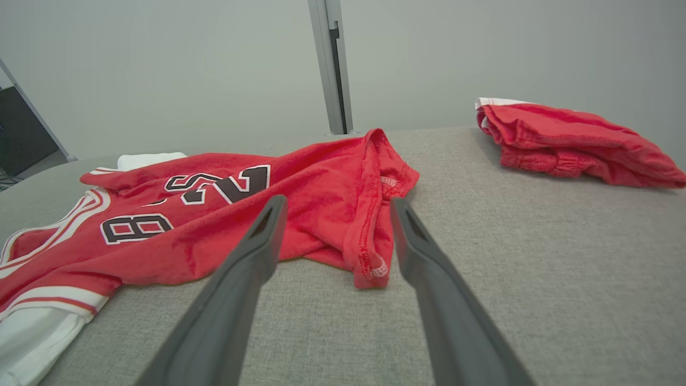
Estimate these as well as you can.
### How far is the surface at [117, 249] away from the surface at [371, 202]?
It's about 21.7 centimeters.

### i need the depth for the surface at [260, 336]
16.2 centimeters.

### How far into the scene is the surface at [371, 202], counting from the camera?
Depth: 20.6 centimeters.

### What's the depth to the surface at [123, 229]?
Approximately 22.4 centimeters.

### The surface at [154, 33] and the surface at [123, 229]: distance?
It's about 62.8 centimeters.

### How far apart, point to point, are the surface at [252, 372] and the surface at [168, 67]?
About 77.2 centimeters.

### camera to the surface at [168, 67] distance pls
Maybe 66.3 centimeters.

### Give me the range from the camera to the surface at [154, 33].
Its depth is about 61.8 centimeters.

